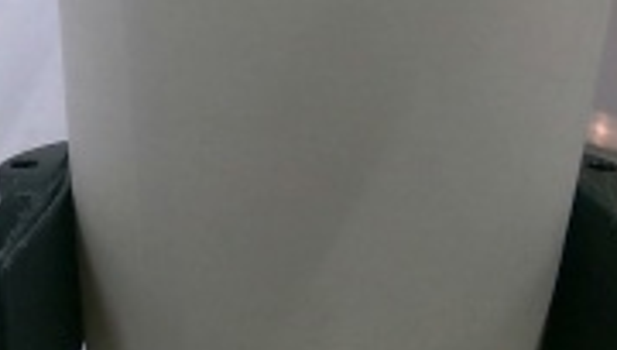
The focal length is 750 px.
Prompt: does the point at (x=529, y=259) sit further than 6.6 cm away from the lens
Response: yes

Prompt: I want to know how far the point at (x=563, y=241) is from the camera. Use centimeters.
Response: The point at (x=563, y=241) lies at roughly 9 cm from the camera.

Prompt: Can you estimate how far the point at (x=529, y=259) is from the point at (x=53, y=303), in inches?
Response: The point at (x=53, y=303) and the point at (x=529, y=259) sit about 2 in from each other.

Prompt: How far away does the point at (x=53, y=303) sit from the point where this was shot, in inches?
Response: The depth of the point at (x=53, y=303) is 3 in.

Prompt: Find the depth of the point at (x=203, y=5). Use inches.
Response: The point at (x=203, y=5) sits 3 in from the camera.

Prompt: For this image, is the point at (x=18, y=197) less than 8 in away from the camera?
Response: yes

